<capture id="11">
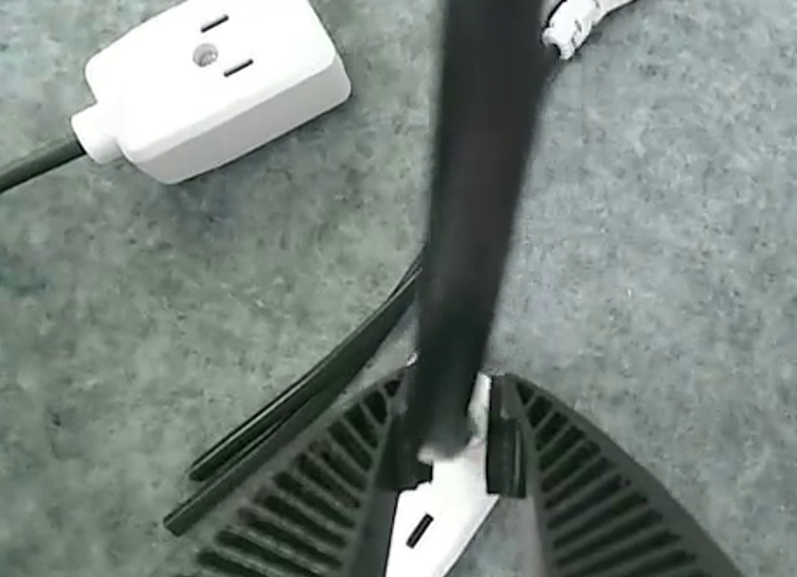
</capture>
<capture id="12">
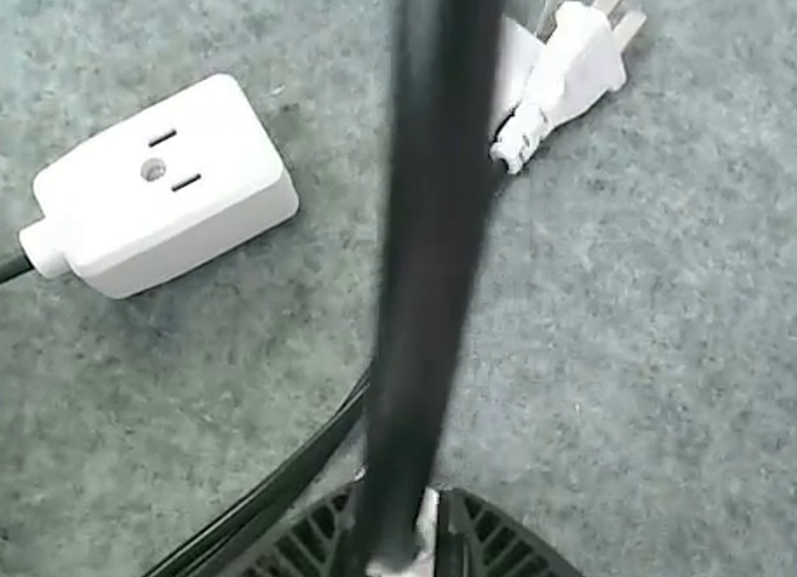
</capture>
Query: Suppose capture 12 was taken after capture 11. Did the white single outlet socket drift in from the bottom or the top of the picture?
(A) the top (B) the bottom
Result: A
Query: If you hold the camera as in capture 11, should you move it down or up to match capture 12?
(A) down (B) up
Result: B
